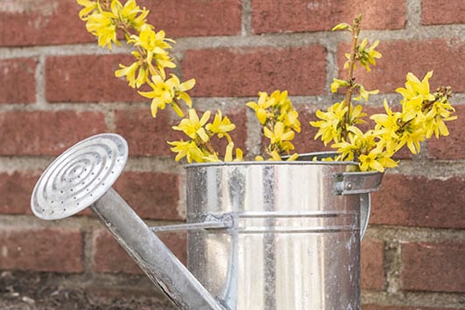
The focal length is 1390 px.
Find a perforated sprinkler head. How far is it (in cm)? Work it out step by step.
Pixel: (79, 176)
Endpoints: (34, 214), (124, 140)
Span in the image = √((124 - 34)² + (214 - 140)²) = 117 px
Actual span ≈ 12.4 cm
Distance from the camera = focal length · actual span / span in the image = 1390 · 12.4 / 117 = 147.3 cm
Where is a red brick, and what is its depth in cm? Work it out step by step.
Pixel: (255, 72)
Endpoints: (183, 72), (323, 70)
Span in the image = √((323 - 183)² + (72 - 70)²) = 140 px
Actual span ≈ 19.4 cm
Distance from the camera = focal length · actual span / span in the image = 1390 · 19.4 / 140 = 192.6 cm
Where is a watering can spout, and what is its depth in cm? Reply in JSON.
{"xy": [126, 226], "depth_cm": 147.4}
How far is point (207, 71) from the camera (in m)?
1.955
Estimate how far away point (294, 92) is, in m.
1.902
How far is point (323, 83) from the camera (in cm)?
188.5
